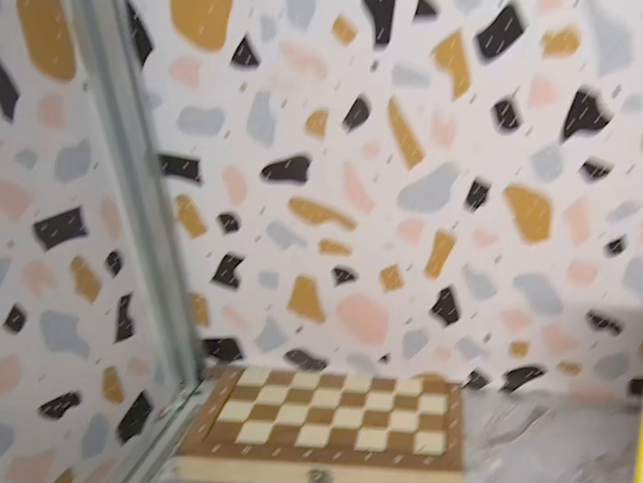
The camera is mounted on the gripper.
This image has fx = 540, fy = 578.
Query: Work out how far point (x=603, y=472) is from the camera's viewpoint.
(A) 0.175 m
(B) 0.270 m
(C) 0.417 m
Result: (C)
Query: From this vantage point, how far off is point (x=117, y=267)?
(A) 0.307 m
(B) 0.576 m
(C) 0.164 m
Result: (B)
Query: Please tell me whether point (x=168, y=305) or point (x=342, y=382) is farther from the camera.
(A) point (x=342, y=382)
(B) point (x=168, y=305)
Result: (B)
